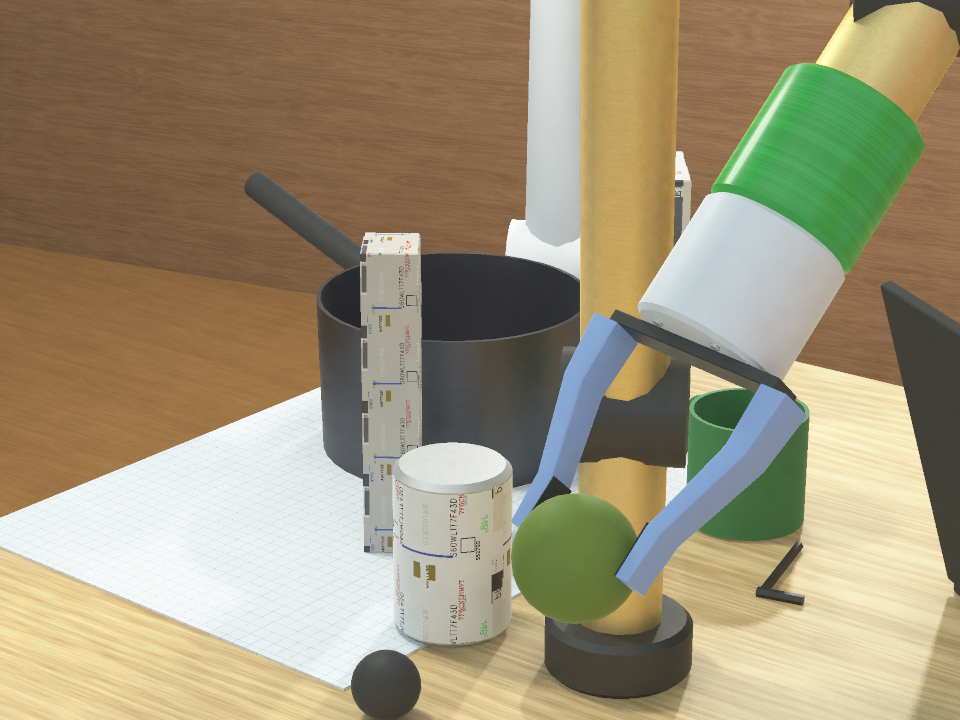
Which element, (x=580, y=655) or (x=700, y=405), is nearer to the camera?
(x=580, y=655)

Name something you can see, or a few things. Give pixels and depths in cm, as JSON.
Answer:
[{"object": "hex key", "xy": [774, 577], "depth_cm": 160.5}, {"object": "ball", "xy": [572, 558], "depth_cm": 104.5}]

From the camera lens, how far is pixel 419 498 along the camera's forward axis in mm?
1484

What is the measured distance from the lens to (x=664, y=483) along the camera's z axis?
144.6 centimetres

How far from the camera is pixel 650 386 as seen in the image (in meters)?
1.405

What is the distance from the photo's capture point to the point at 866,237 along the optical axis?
1086mm

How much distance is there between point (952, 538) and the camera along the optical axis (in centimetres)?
156.3

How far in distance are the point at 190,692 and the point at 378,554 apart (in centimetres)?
21.7

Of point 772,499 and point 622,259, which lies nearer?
point 622,259

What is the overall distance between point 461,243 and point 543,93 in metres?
2.444

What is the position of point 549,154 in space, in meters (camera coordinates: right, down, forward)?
(0.053, -0.158, 1.884)

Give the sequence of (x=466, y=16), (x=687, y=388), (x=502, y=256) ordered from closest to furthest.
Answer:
(x=687, y=388) → (x=502, y=256) → (x=466, y=16)

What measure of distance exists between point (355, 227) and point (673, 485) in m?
2.692

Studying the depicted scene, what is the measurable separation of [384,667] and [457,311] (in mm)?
526

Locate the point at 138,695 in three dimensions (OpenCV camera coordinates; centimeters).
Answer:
(-20.3, 20.0, 146.4)

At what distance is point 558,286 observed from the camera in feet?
6.059

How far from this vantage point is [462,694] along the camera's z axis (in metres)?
1.466

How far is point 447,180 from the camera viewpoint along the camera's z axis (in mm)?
4289
